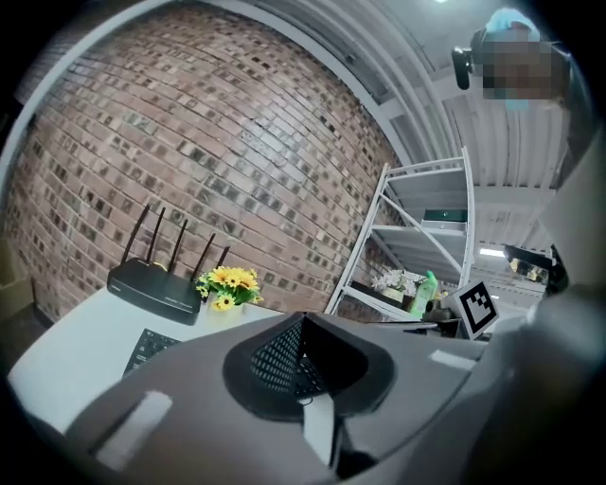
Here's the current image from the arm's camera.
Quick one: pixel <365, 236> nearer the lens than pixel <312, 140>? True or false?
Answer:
False.
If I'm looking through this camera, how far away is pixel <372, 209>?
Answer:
87.4 centimetres.
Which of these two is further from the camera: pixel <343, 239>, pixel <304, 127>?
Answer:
Pixel <343, 239> is the farther one.
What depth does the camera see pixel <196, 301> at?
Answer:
Depth: 32.4 centimetres.
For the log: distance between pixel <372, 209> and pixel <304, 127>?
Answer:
Somewhere around 64.5 centimetres.
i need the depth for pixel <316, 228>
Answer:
The depth is 73.7 centimetres.
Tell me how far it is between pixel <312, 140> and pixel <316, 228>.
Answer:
My estimate is 47.8 centimetres.
